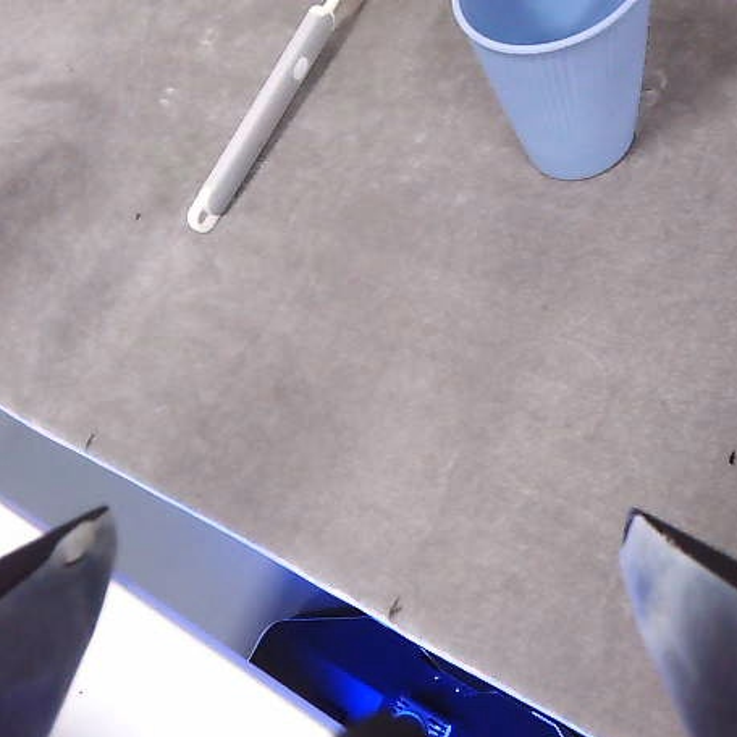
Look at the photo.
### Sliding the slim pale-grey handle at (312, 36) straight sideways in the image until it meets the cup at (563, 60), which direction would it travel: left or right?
Right

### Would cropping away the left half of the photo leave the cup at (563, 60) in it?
Yes

